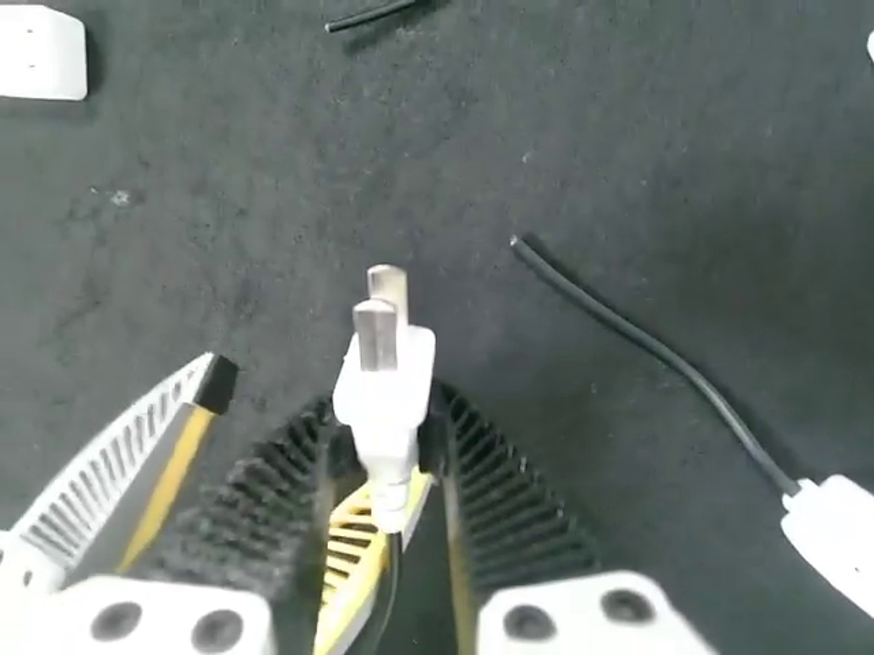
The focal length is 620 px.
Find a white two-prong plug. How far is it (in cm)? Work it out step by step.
Pixel: (385, 366)
Endpoints: (334, 388), (427, 406)
Size in pixels = sqrt((427 - 334)^2 + (406 - 388)^2) = 95 px
Physical size: about 1.7 cm
Distance from the camera = focal length * physical size / size in pixels = 620 * 1.7 / 95 = 11.1 cm
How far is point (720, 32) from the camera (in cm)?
19.6
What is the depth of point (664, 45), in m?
0.20
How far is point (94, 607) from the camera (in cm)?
7.3
